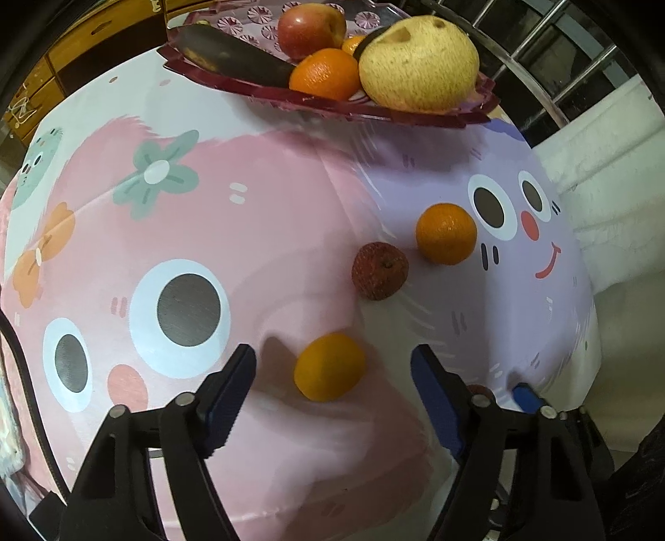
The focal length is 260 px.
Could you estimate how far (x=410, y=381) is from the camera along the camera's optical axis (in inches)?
5.75

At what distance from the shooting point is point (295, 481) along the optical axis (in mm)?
120

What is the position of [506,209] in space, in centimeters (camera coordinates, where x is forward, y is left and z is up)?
(19.7, -16.8, 7.0)

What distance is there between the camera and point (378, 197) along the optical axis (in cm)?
16.7

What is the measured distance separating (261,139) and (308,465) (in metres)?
0.218

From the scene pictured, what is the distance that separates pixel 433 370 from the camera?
3.48 inches

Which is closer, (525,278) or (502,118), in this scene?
(525,278)

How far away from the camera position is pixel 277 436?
0.409 ft

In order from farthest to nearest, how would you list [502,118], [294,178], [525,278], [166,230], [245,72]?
[502,118]
[525,278]
[294,178]
[166,230]
[245,72]

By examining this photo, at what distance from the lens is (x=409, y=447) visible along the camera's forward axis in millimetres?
137

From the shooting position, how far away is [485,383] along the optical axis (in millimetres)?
157

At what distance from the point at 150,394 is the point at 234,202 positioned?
5.10 inches

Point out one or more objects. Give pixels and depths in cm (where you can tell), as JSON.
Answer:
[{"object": "apple", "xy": [312, 29]}, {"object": "dark banana", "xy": [233, 54]}, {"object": "orange", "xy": [330, 366], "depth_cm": 11.3}, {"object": "wrinkled red-brown fruit", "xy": [380, 271], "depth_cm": 12.8}]

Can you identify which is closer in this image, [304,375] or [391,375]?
[304,375]

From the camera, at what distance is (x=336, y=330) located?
144mm

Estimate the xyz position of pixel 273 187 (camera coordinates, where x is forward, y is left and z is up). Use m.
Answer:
(0.153, 0.037, 0.061)

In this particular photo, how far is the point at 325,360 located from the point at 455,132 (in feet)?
0.801

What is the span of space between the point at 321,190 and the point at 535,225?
9.10 inches
